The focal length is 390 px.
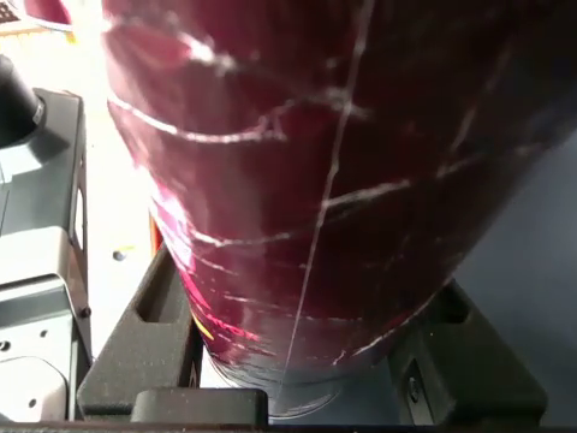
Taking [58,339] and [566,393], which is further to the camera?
[58,339]

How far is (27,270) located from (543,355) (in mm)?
361

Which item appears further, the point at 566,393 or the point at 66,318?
the point at 66,318

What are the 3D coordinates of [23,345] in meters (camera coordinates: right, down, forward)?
(-0.214, 0.105, 0.301)

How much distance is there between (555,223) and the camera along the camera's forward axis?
0.235m

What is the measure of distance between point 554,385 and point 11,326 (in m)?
0.373

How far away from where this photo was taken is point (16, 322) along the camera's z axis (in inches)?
12.21

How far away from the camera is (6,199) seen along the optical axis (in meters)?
0.349

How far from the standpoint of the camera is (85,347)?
0.319 meters

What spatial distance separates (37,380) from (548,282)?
0.340 m

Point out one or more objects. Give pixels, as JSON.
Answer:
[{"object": "can", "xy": [335, 181]}]

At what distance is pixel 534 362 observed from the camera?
19.2 centimetres

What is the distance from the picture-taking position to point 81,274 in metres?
0.352

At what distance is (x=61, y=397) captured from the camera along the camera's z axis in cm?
27.4

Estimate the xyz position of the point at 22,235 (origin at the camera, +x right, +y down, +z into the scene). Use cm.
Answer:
(-23.6, 1.6, 32.9)

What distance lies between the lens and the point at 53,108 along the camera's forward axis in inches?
15.94

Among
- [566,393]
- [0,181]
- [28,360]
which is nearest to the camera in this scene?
[566,393]

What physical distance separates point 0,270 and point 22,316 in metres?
0.043
